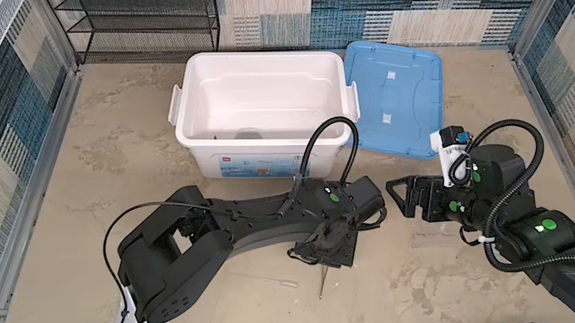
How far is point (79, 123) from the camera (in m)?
1.10
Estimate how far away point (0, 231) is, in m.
0.94
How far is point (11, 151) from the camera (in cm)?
98.3
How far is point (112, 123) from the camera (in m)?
1.10
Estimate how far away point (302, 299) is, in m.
0.84
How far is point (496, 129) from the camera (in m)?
0.70
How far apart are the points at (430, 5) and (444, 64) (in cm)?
15.8
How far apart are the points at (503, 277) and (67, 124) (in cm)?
98.7
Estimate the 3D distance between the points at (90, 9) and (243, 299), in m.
0.76
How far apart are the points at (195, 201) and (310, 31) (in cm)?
79.4
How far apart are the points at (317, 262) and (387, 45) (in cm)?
69.8
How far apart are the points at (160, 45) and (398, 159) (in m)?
0.68
